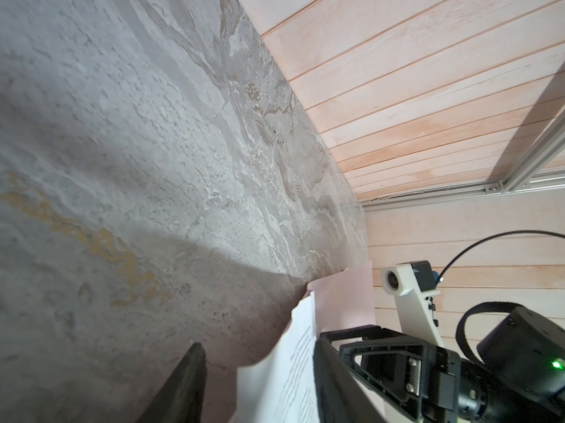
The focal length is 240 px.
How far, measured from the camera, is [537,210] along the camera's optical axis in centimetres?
72.3

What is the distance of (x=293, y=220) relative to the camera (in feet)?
0.881

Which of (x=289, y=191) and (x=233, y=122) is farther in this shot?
(x=289, y=191)

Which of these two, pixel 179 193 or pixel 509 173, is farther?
pixel 509 173

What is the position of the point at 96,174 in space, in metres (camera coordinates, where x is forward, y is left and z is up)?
(0.089, 0.075, 0.014)

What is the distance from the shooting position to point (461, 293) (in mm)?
752

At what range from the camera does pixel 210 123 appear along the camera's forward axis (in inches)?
6.23

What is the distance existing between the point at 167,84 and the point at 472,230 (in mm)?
908

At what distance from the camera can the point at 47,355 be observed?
6.9 cm

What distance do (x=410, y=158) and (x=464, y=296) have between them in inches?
17.15

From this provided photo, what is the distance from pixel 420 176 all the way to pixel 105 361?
0.797 metres

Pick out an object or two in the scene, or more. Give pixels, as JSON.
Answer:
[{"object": "files", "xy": [286, 377]}]

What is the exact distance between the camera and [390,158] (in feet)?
2.005

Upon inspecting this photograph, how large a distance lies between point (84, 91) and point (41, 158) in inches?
1.27

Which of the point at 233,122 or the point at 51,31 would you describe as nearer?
the point at 51,31

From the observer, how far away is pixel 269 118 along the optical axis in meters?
0.243

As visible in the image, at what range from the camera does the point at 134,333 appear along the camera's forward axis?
0.095 m

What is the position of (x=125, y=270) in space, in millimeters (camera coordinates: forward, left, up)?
(95, 68, -24)
